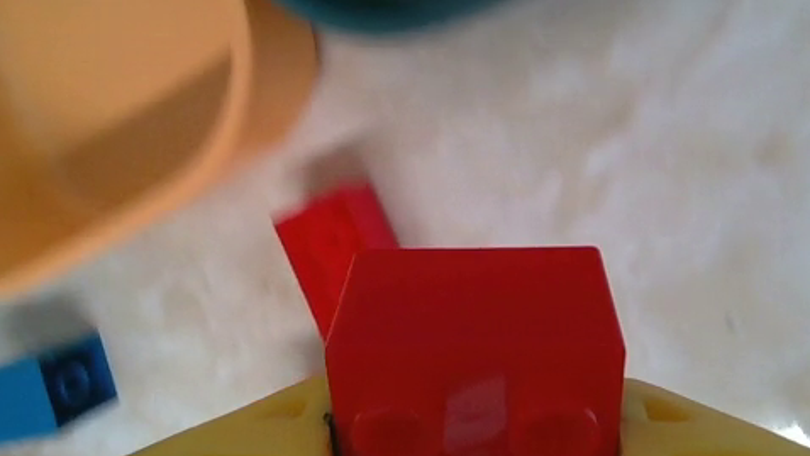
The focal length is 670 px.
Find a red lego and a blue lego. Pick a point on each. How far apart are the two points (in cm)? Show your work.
Red lego: pixel (477, 431), depth ≈ 7.1 cm
Blue lego: pixel (27, 397), depth ≈ 26.0 cm
Gap in the image plane ≈ 18.8 cm
Depth gap = 26.0 − 7.1 = 18.9 cm
Distance = √(gap in the image plane² + depth gap²) = √(18.8² + 18.9²) = 26.7 cm
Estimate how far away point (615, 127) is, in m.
0.224
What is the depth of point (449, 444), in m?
0.071
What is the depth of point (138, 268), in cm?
27.9
